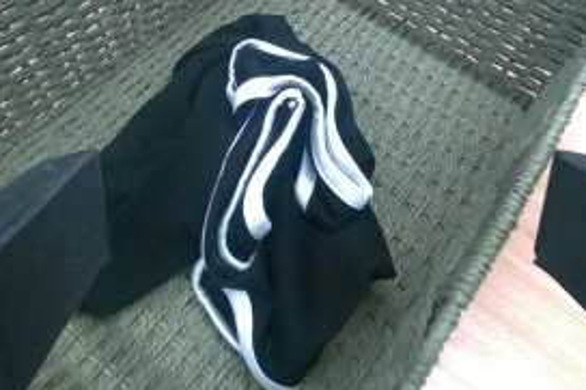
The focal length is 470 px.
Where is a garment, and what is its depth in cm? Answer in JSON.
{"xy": [244, 143], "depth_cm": 23.3}
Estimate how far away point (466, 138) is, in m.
0.32
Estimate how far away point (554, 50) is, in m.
0.31
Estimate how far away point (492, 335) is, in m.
0.26
